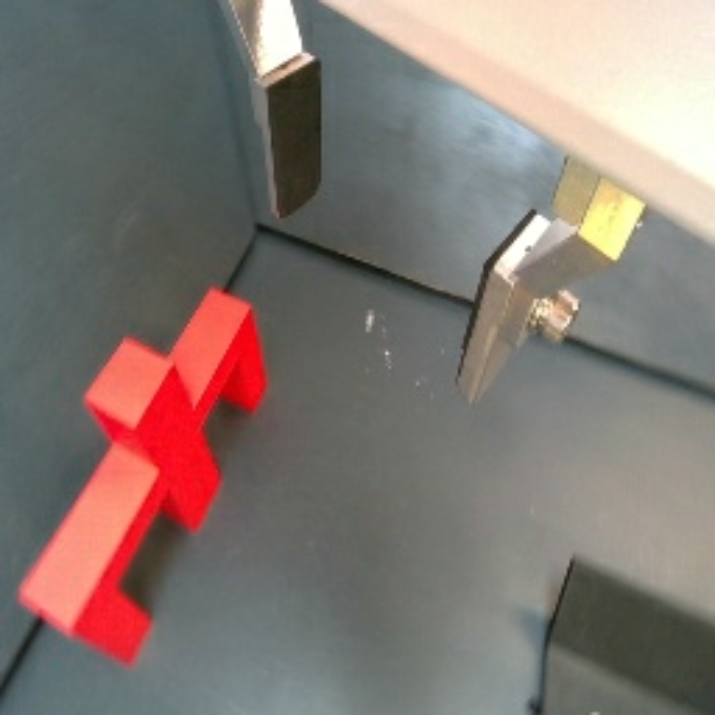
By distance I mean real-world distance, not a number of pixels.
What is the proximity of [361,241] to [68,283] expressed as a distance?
0.219 metres

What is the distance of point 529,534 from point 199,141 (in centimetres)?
33.8

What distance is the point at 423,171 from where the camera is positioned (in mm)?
358

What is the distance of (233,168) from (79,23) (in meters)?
0.130

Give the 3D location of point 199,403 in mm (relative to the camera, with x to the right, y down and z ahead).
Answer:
(-84, 18, 246)

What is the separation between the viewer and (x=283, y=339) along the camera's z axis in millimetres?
350

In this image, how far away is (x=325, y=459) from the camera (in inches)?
11.89

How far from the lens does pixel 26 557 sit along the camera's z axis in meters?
0.246

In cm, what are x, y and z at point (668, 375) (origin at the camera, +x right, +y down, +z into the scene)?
(24.2, 0.9, 32.7)

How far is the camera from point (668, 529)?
0.279m

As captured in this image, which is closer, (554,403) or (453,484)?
(453,484)

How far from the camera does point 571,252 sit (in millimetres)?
98

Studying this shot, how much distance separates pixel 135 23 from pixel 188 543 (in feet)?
0.970

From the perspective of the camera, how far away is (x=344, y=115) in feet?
1.216

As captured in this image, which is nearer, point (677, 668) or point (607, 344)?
point (677, 668)

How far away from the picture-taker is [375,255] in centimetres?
37.6

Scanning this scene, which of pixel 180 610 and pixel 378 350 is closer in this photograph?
pixel 180 610
